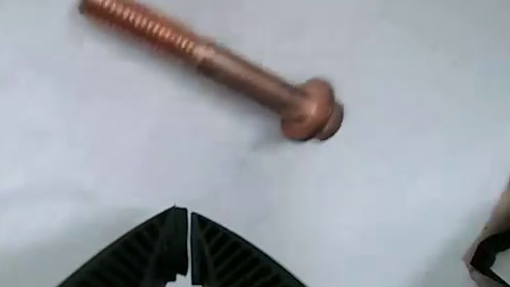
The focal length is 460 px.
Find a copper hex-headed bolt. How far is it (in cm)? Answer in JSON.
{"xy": [309, 111], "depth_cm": 15.4}
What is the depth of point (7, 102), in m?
0.127
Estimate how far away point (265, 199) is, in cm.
17.3
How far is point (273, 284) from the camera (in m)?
0.102
